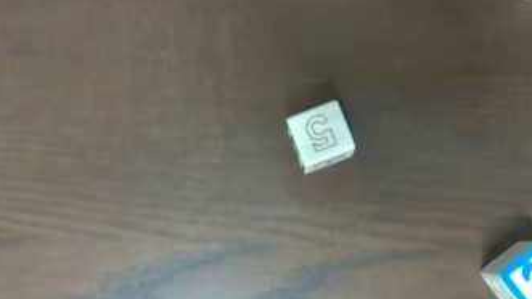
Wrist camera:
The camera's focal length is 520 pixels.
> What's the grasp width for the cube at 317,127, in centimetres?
About 3.1 cm
